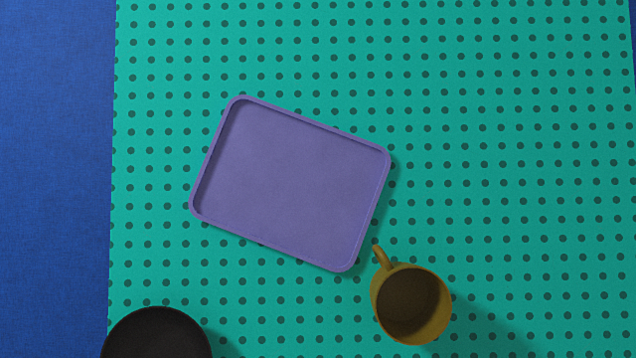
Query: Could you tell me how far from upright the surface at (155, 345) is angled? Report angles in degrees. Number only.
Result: 90
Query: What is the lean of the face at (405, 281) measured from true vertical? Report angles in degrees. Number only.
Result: 90
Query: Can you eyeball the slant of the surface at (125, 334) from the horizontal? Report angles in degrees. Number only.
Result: 42
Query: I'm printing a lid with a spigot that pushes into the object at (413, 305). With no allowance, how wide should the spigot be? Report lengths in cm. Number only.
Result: 9.1
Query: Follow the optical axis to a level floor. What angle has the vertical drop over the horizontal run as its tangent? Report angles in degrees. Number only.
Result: 85
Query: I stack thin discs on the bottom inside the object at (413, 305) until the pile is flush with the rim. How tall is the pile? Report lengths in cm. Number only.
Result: 8.1
